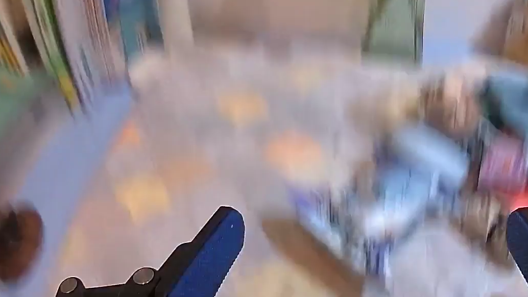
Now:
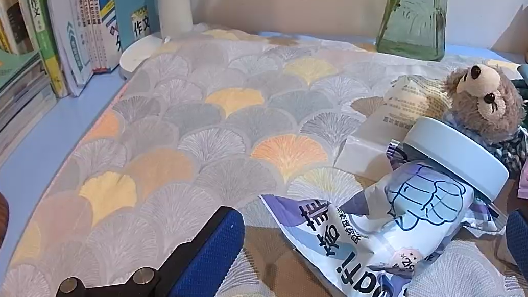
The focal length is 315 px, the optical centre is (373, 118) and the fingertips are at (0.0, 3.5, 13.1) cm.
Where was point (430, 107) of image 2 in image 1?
[407, 115]
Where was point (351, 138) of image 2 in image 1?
[343, 140]
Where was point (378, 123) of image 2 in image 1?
[365, 128]
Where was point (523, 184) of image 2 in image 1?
[483, 175]
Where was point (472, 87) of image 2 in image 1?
[437, 107]
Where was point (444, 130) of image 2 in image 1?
[415, 137]
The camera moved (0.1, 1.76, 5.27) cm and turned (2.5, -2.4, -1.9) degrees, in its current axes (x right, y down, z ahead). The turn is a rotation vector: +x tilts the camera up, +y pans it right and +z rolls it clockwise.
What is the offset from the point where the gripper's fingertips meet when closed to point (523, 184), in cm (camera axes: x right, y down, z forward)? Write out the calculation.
In image 1: (483, 175)
Lens distortion: too large to triangulate
Estimated depth: about 18.1 cm
Right of the camera: about 9.5 cm
Down from the camera: about 4.2 cm
From the fingertips = (right, down, depth) - fingertips = (9.5, 4.2, 18.1) - (0.0, 3.5, 13.1) = (9.5, 0.7, 5.0) cm
Would closing now pinch that exact spot? no
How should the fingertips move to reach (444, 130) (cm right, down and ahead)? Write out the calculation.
In image 1: (415, 137)
Lens distortion: small
Corrected for the turn = (415, 137) rotated by (-2.5, 2.4, 1.9) degrees = (428, 153)
Shift in y = 153 - 130 = 23 px
Pixels from centre = 153 - 118 = 35 px
Depth = (focal length * move down - pixels from centre * move ahead) / shift = (315 * 1.76 - 35 * 5.27) / 23 = (554.4 - 184.45) / 23 = 369.95 / 23 = 16.1 cm
Right of the camera = (x - centre x) * depth / focal length = (444 - 373) * 16.1 / 315 = 3.6 cm
Down from the camera = (y - centre y) * depth / focal length = (130 - 118) * 16.1 / 315 = 0.6 cm
From the fingertips = (right, down, depth) - fingertips = (3.6, 0.6, 16.1) - (0.0, 3.5, 13.1) = (3.6, -2.9, 3.0) cm
Would closing now pinch that exact spot? no
